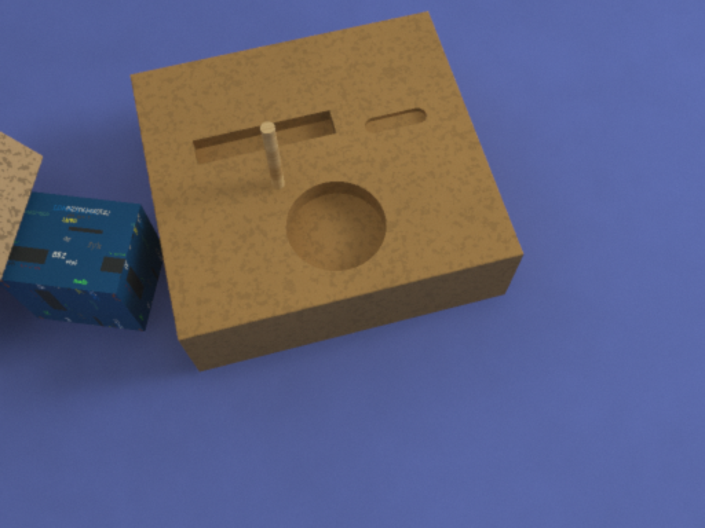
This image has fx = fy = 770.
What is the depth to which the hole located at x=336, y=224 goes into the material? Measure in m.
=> Around 0.013 metres.
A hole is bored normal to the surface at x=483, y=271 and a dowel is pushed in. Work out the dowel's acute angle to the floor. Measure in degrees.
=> Around 0°.
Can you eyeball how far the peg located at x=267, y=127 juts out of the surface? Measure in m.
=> Around 0.053 metres.
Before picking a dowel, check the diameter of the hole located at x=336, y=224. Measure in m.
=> Around 0.052 metres.
